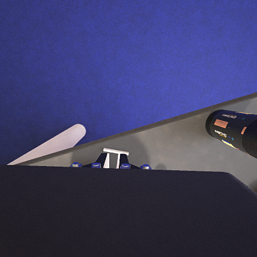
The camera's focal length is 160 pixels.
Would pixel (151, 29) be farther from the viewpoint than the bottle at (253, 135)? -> yes
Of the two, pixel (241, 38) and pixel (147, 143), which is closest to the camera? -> pixel (147, 143)
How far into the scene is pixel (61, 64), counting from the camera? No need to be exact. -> 91cm
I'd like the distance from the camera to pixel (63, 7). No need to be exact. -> 85cm
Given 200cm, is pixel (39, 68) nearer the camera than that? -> yes
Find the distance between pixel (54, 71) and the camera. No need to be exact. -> 92cm
